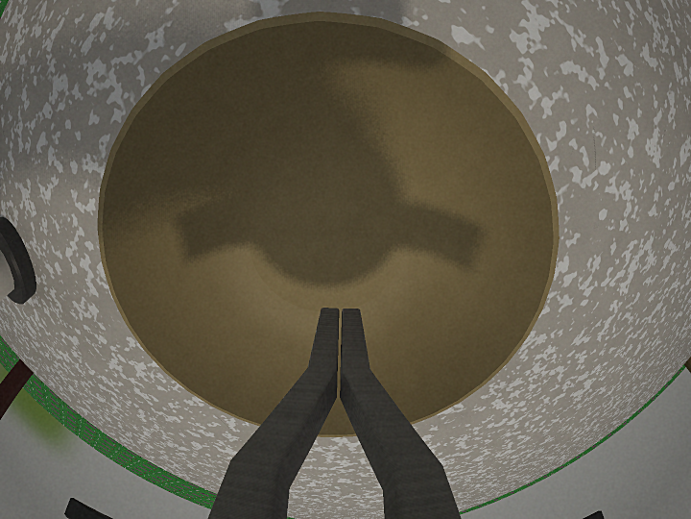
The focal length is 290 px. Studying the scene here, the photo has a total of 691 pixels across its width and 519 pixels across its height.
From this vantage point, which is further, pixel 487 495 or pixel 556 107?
pixel 487 495

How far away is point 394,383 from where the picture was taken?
151 millimetres

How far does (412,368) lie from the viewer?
150 millimetres

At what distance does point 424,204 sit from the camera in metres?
0.129

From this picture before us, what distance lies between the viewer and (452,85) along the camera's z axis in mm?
72

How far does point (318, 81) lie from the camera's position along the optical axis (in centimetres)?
8.6

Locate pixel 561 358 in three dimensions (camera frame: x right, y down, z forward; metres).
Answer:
(0.197, 0.090, 0.198)

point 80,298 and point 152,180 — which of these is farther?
point 80,298

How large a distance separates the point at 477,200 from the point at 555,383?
0.786 ft

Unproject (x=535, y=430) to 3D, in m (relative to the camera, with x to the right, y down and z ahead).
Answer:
(0.242, 0.218, 0.265)

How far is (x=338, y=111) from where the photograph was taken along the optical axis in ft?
0.331

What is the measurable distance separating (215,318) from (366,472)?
29.0 cm

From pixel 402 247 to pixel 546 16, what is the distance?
0.507 feet

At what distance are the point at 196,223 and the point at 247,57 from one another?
82 millimetres

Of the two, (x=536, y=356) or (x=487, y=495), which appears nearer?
(x=536, y=356)

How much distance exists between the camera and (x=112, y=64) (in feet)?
0.309

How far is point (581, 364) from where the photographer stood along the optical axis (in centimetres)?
20.6
